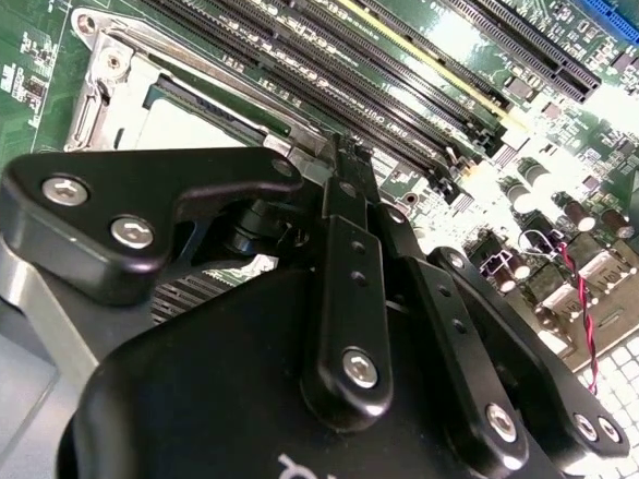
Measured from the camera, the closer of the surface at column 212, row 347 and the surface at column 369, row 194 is the surface at column 212, row 347.
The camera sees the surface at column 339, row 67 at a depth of 14.3 centimeters.
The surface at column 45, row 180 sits 7.3 centimeters from the camera.
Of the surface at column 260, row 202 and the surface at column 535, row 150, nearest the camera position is the surface at column 260, row 202.
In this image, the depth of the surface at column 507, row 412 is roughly 7.7 centimeters.
